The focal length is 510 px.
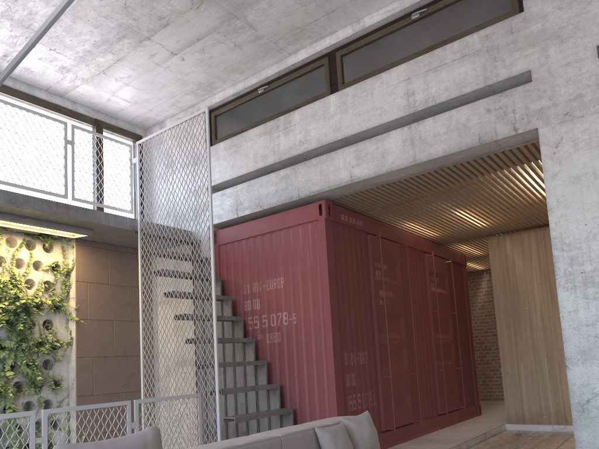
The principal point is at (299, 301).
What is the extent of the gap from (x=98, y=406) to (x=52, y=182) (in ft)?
12.2

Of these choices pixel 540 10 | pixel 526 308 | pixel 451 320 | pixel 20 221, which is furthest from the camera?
pixel 451 320

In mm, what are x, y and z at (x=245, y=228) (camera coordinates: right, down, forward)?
(-719, -980, 6894)

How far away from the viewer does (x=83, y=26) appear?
5713mm

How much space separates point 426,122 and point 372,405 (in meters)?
3.44

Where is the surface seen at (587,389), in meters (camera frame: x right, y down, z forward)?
(2.39, 0.73, 4.27)

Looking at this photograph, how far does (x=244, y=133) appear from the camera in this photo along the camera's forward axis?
688cm

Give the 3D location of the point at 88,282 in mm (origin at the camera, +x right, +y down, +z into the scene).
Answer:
(-2852, -257, 6919)

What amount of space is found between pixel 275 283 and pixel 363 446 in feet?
9.92

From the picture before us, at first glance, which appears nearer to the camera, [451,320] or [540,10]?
[540,10]

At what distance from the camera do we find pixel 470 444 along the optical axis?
6.99m

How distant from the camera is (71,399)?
262 inches

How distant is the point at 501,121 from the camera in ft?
15.8

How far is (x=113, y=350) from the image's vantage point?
7094mm

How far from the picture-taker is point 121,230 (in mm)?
6569

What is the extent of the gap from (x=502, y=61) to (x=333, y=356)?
3461 millimetres

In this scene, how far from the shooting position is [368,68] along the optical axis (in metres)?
5.88

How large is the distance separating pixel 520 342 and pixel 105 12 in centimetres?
735

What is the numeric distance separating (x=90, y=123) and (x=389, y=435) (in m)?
6.11

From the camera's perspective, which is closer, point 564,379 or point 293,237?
point 293,237

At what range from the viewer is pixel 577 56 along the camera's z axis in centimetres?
446

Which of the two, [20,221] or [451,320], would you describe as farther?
[451,320]

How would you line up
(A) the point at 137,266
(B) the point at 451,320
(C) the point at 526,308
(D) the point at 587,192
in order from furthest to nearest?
1. (B) the point at 451,320
2. (C) the point at 526,308
3. (A) the point at 137,266
4. (D) the point at 587,192
